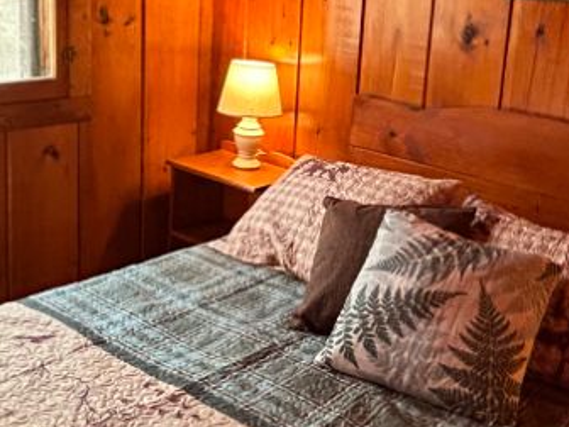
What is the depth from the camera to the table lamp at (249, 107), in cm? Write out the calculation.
Edge pixels: (266, 60), (238, 168)
True size parallel to the image plane ≈ 40.0 cm
Size in pixels = sqrt((266 - 238)^2 + (168 - 60)^2) = 112 px
Focal length ≈ 810 px
Distance from the camera = focal length * true size / size in pixels = 810 * 40.0 / 112 = 289.3 cm
